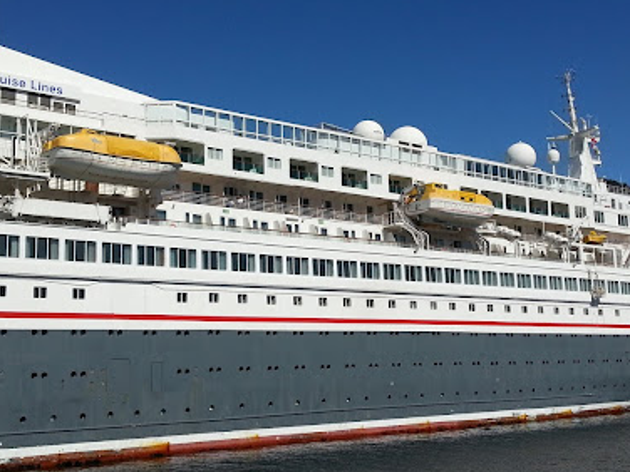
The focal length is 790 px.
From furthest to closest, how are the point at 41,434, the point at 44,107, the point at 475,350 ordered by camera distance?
the point at 475,350 → the point at 44,107 → the point at 41,434

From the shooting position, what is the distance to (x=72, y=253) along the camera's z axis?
23.8 m

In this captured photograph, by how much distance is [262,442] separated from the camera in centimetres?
2641

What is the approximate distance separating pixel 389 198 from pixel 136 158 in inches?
493

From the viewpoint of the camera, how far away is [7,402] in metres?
22.1

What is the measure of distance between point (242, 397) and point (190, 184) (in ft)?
27.3

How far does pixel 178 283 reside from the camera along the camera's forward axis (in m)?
25.5

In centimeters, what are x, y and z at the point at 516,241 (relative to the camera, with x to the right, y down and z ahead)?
(948, 28, 3711)

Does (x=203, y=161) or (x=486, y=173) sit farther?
(x=486, y=173)

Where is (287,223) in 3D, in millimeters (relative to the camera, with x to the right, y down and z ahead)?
(-1064, -484, 30484)

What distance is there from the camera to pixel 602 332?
36219mm

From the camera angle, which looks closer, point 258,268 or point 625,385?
point 258,268

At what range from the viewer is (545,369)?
3398cm

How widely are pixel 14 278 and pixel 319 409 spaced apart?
37.0 feet

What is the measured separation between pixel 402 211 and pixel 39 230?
15.7 meters

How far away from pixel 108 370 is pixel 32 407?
2.37 m

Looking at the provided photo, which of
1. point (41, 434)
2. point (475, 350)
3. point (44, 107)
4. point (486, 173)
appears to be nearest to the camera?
point (41, 434)

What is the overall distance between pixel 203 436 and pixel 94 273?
6.25 metres

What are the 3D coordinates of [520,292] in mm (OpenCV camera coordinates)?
(8761, 2396, 33747)

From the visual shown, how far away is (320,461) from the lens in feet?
79.4

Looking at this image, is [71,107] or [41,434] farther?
[71,107]

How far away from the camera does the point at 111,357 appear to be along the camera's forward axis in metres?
23.9

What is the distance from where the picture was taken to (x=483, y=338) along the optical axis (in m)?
32.2
